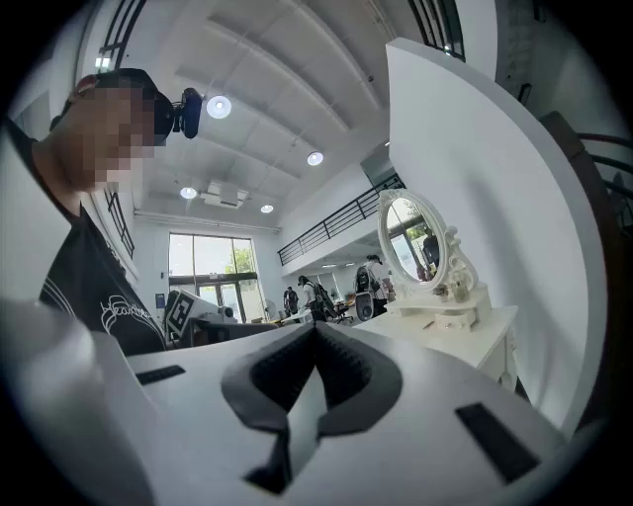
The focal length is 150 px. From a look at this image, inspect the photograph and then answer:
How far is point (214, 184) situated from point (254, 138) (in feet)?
6.64

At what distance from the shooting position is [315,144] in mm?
4685

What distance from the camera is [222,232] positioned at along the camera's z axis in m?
5.62

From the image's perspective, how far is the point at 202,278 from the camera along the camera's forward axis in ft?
14.97

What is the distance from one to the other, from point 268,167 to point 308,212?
2.40 metres

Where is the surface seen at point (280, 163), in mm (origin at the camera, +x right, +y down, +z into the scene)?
(-1340, -3177, 4952)

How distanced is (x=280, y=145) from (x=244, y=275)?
16.505 feet

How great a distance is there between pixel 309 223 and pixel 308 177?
1.96 metres

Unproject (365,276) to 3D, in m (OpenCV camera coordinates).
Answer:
(0.782, 0.422, 2.327)

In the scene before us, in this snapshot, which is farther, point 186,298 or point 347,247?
point 347,247

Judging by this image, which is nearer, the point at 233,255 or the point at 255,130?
the point at 255,130

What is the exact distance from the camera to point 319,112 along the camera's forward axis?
12.109ft

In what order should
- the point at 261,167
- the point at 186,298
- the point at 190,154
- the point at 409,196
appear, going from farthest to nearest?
the point at 261,167 > the point at 190,154 > the point at 409,196 > the point at 186,298

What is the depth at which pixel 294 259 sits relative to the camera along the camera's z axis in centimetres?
647.7

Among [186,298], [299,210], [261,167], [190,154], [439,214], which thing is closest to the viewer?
[186,298]

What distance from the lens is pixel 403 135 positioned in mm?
1318

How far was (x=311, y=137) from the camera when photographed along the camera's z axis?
4.43 m

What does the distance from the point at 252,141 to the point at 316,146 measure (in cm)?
222.8

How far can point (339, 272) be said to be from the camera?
6.32 m

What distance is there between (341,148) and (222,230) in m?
5.82

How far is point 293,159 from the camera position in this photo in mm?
4954

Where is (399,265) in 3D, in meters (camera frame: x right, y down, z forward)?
(0.611, 0.114, 1.028)

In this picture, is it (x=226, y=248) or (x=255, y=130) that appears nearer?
(x=255, y=130)
